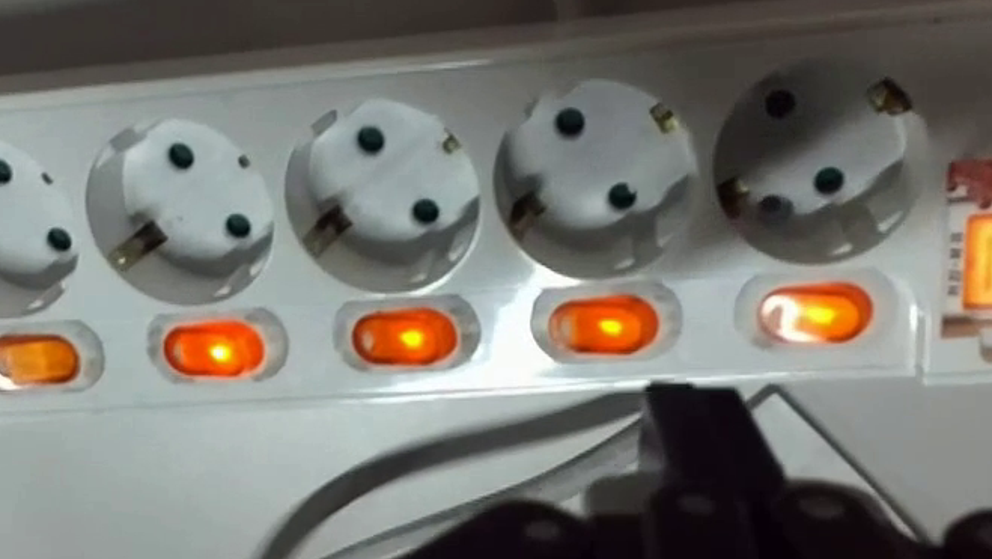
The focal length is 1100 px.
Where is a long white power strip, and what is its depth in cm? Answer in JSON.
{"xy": [891, 183], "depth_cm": 21.7}
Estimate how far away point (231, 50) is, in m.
0.257
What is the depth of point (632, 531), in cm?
13.1
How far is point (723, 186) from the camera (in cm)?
22.3
